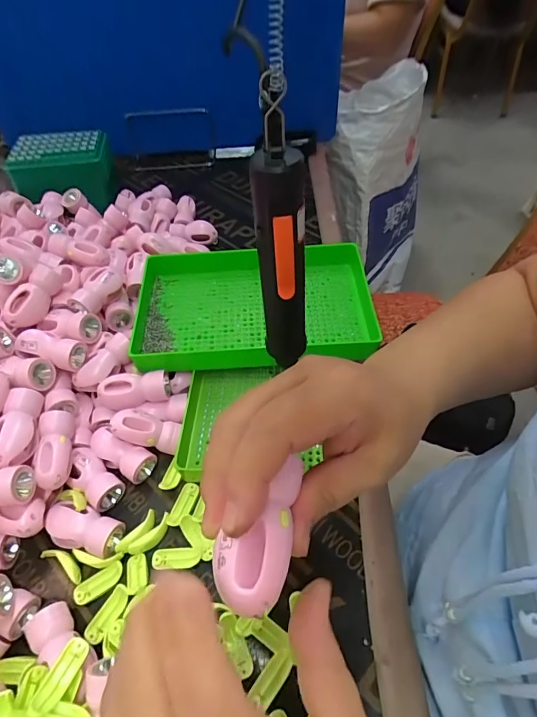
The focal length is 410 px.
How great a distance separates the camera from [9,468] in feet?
1.082

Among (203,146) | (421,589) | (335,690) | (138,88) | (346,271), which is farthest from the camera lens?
(203,146)

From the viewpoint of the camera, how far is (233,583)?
6.57 inches

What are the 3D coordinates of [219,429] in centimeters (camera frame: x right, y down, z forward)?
(-2.2, 3.3, 19.1)

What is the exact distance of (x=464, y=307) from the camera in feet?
1.055

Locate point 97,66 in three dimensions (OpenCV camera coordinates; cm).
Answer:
(-28.3, -48.2, 68.1)

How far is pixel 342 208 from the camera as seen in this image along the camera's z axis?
101.3 cm

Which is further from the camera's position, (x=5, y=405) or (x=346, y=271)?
(x=346, y=271)

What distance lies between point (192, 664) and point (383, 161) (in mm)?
1010

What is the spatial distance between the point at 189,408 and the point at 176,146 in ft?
2.040

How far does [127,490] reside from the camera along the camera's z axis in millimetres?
385

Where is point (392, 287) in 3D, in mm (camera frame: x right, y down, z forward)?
(374, -215, 1252)

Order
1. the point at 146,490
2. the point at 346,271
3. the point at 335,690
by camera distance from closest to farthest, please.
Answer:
1. the point at 335,690
2. the point at 146,490
3. the point at 346,271

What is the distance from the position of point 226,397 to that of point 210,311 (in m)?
0.100

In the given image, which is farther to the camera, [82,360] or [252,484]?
[82,360]

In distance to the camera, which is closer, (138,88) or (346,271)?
(346,271)

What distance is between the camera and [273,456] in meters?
0.171

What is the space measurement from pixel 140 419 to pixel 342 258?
0.959 ft

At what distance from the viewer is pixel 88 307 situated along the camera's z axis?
1.403ft

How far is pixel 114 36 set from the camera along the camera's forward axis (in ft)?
1.984

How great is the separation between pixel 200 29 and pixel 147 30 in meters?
0.142

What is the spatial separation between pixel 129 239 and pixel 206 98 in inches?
10.57

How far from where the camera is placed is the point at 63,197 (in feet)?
1.870
